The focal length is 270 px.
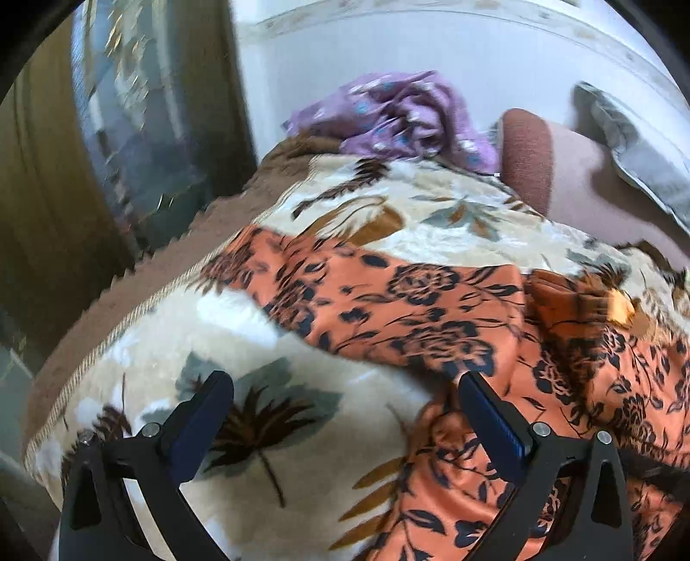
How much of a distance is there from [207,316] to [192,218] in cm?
68.4

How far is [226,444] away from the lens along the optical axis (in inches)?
6.03

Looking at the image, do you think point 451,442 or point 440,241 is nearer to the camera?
point 451,442

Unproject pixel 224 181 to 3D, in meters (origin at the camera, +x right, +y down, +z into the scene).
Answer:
(-0.438, -0.424, 0.832)

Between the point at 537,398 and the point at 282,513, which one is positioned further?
the point at 537,398

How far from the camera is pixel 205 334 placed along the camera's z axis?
23.9cm

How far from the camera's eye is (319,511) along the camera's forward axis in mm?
127

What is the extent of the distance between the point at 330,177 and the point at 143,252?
1.981ft

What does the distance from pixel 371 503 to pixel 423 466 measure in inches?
1.64

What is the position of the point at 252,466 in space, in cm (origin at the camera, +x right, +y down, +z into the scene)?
(-6.1, 11.3, 14.3)

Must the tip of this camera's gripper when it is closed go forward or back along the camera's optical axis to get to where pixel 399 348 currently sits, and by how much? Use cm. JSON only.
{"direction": "forward", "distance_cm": 3.5}

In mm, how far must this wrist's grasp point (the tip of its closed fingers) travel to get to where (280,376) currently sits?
90

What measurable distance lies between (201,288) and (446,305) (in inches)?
10.85

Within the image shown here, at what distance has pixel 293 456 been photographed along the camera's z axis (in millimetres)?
152

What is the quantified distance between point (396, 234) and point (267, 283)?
0.167 m

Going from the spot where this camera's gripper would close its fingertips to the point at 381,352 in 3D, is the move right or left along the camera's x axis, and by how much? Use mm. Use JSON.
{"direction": "right", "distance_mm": 25}

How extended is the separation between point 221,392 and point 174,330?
20.2cm

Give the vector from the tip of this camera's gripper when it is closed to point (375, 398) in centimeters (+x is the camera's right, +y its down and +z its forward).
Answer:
(2.3, 4.0, 5.4)

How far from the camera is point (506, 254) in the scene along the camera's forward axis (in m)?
0.302

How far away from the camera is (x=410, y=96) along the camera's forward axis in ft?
1.227

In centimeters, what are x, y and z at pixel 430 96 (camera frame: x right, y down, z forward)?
(15.2, -35.1, 34.7)

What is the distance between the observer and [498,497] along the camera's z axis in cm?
11.3

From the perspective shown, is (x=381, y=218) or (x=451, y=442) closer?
(x=451, y=442)

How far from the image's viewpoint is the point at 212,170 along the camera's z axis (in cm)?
76.9

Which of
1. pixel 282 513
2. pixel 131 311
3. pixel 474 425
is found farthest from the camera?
pixel 131 311

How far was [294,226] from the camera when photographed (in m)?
0.382

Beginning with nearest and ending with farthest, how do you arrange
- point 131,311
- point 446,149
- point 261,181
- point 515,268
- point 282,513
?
1. point 282,513
2. point 515,268
3. point 131,311
4. point 446,149
5. point 261,181
